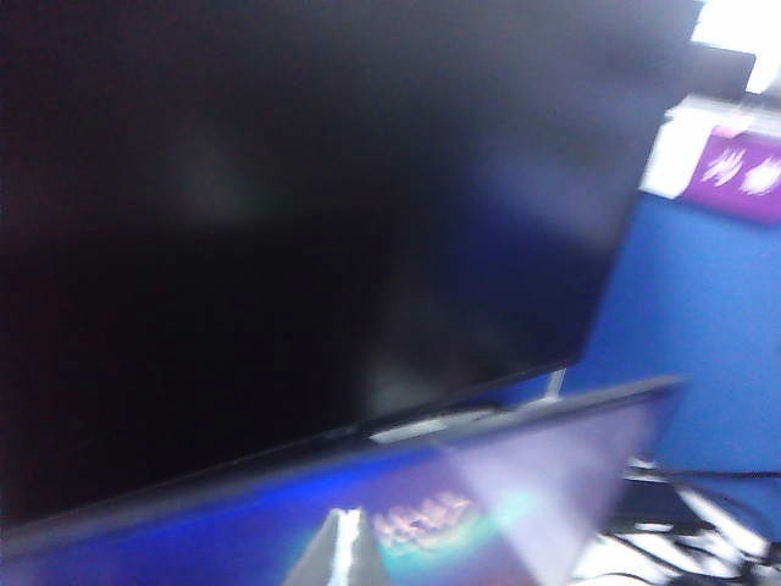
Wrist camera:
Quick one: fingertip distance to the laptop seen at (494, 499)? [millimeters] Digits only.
232

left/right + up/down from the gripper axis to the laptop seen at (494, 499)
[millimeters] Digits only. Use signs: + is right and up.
59, -168

